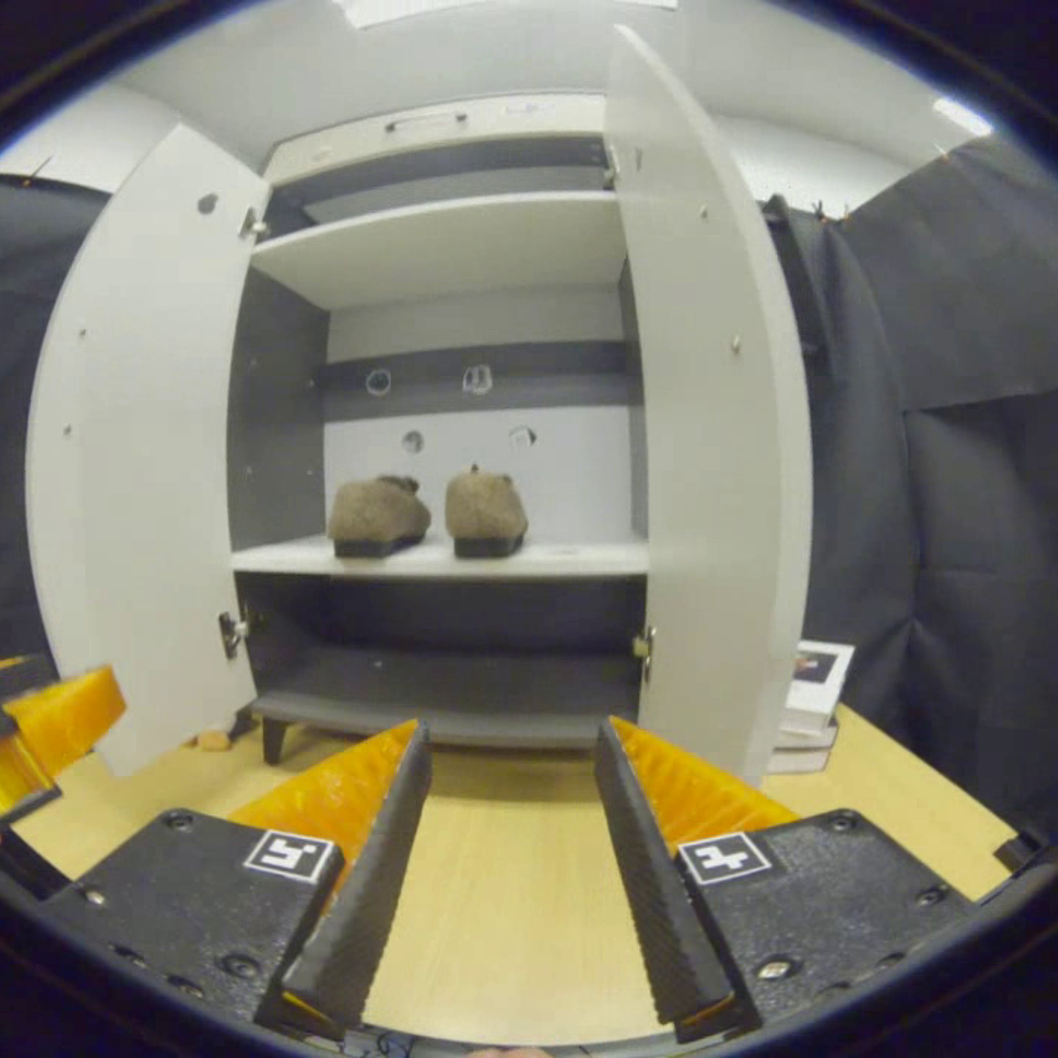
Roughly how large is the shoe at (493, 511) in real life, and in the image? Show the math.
Physical span ~ 7.0 cm
Edges: (445, 511), (523, 511)
Span in pixels = 523 - 445 = 78 px
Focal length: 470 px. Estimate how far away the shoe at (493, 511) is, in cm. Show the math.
Depth = focal length * physical span / span in pixels = 470 * 7.0 / 78 = 42.2 cm
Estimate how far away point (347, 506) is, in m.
0.424
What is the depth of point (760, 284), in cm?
14.6
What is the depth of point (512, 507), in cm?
42.6
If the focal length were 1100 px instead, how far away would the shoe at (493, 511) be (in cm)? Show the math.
Depth = focal length * physical span / span in pixels = 1100 * 7.0 / 78 = 98.7 cm
